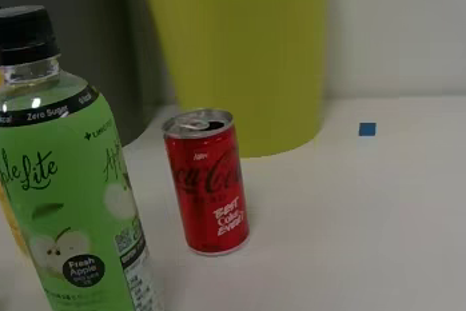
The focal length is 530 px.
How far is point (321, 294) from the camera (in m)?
0.36
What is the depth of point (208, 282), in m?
0.39
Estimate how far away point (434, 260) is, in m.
0.39
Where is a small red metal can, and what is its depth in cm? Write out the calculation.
Location: (208, 182)
Edge pixels: (195, 111), (219, 252)
Size in the image = √((219 − 195)² + (252 − 111)²) = 143 px
True size ≈ 10.9 cm
Distance from the camera = focal length × true size / size in the image = 530 × 10.9 / 143 = 40.4 cm
